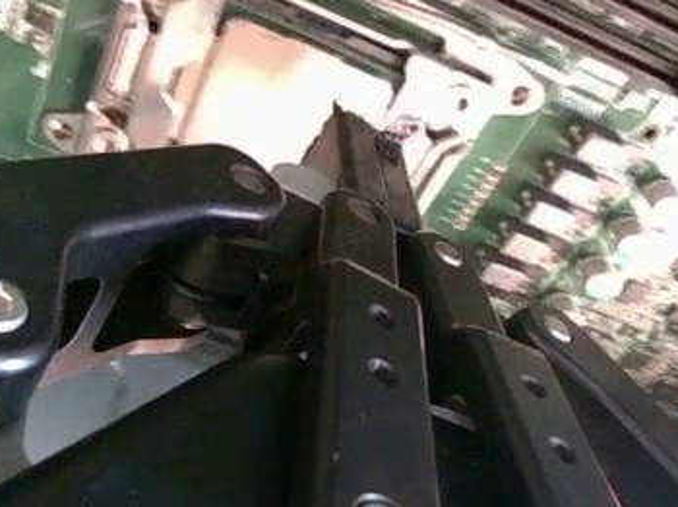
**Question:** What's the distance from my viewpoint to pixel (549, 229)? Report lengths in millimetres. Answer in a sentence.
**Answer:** From where the picture was taken, pixel (549, 229) is about 189 mm away.

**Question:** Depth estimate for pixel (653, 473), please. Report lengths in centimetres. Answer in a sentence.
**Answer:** The distance from the camera to pixel (653, 473) is 10.2 cm.

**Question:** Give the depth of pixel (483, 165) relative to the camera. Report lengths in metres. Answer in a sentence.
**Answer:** In this image, the depth of pixel (483, 165) is roughly 0.186 m.

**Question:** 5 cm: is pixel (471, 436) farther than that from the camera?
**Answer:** yes

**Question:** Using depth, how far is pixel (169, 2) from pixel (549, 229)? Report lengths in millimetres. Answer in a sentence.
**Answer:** Pixel (169, 2) and pixel (549, 229) sit about 103 mm from each other.

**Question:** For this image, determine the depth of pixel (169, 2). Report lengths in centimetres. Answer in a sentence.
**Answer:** The z-distance from the camera to pixel (169, 2) is 15.8 cm.

